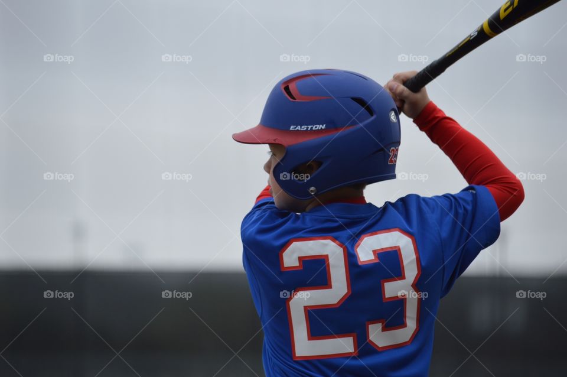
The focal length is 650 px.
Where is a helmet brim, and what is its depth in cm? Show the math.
Pixel: (280, 136)
Edge pixels: (232, 137), (354, 125)
Apparent size = sqrt((354 - 232)^2 + (137 - 125)^2) = 123 px
Physical size: about 20.0 cm
Distance from the camera = focal length * physical size / apparent size = 650 * 20.0 / 123 = 105.7 cm
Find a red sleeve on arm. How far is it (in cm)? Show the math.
Pixel: (472, 159)
Edge pixels: (423, 109), (518, 205)
Apparent size = sqrt((518 - 423)^2 + (205 - 109)^2) = 135 px
Physical size: about 23.4 cm
Distance from the camera = focal length * physical size / apparent size = 650 * 23.4 / 135 = 112.7 cm
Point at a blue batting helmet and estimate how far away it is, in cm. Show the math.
Pixel: (329, 130)
Edge pixels: (233, 134), (398, 134)
Apparent size = 398 - 233 = 165 px
Physical size: about 26.7 cm
Distance from the camera = focal length * physical size / apparent size = 650 * 26.7 / 165 = 105.2 cm
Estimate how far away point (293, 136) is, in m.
1.043
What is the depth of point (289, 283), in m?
1.004
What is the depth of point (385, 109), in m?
1.057
